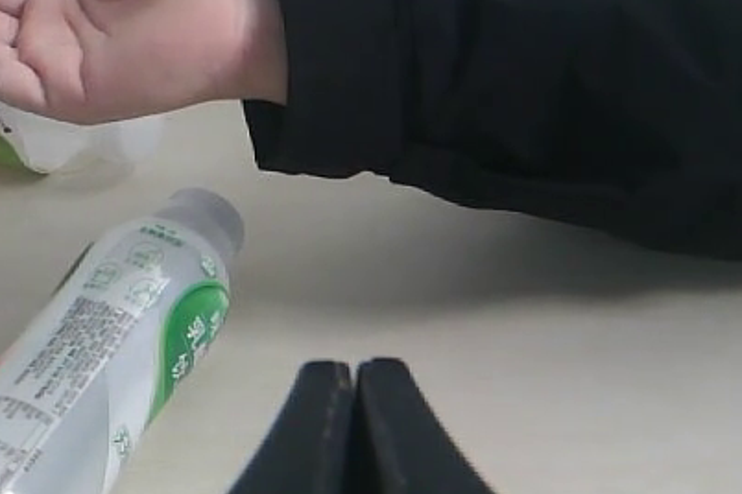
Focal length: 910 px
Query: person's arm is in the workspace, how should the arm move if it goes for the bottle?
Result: slowly, keeping clear of the person
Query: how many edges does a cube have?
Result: 12
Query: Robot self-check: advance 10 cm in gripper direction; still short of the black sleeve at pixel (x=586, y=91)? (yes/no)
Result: Yes
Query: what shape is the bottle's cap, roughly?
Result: a short cylinder
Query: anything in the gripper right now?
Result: no, nothing
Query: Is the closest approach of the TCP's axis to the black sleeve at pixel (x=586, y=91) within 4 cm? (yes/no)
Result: No
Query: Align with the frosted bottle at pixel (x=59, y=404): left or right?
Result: Left
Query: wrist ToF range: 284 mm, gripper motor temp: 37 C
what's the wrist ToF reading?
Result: 284 mm
